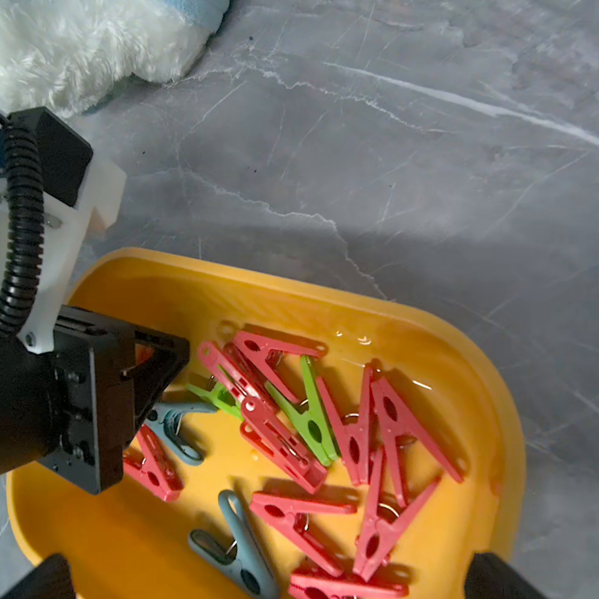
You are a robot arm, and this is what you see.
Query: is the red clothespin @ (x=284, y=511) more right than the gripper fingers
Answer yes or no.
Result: yes
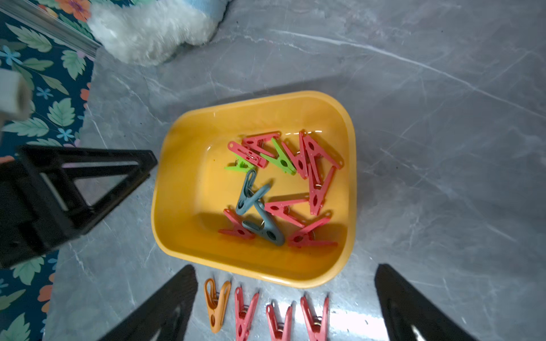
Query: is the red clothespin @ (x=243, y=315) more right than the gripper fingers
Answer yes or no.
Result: no
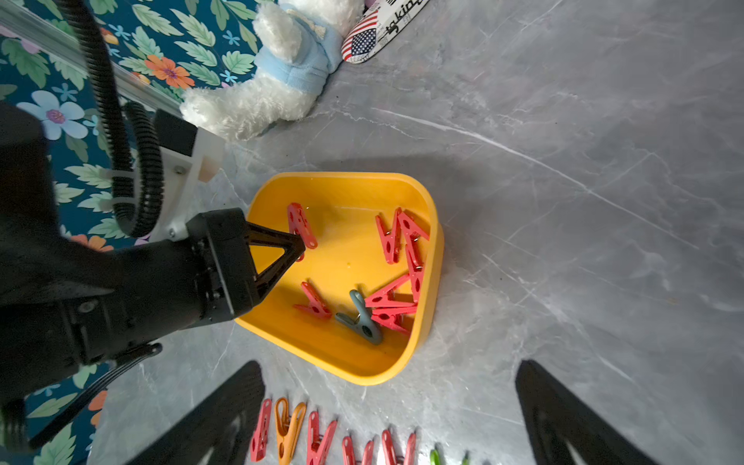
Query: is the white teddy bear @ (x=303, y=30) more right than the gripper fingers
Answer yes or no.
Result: no
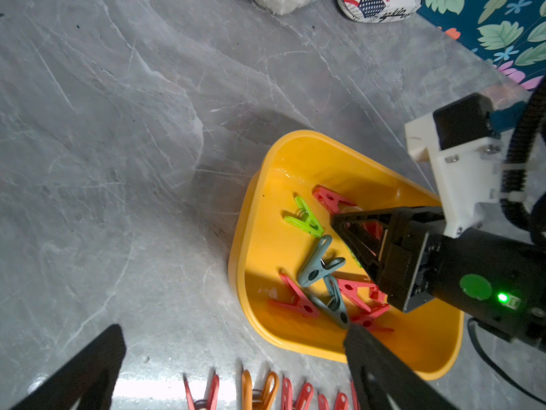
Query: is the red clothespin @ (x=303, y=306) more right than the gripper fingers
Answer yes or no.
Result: yes
